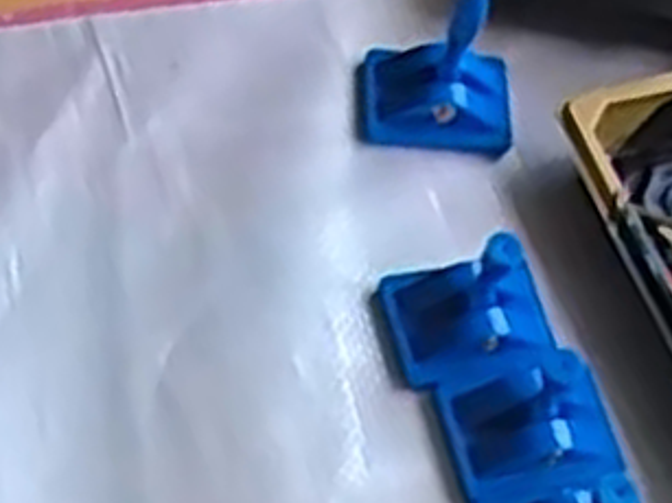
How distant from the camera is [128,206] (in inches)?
17.43

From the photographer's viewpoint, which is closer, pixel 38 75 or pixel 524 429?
pixel 524 429

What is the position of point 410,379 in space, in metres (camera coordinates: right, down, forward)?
(0.020, 0.035, 0.428)

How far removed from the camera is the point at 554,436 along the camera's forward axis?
411 millimetres

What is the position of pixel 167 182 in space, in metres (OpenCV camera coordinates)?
(-0.049, -0.020, 0.449)

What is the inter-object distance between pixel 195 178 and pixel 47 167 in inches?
1.73

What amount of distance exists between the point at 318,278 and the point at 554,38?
127 mm

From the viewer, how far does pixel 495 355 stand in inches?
16.73

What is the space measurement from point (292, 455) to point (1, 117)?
0.446 ft

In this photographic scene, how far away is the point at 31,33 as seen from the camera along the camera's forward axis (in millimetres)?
474

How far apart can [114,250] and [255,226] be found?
0.137 feet

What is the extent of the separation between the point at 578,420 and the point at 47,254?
0.497 ft

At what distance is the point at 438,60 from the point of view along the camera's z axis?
47.0cm

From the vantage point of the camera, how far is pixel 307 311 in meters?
0.436

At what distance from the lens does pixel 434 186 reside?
467mm

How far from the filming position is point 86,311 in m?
0.423

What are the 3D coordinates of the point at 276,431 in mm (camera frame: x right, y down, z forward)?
(-16, 48, 415)

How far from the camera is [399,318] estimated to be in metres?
0.435

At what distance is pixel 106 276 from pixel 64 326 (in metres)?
0.020
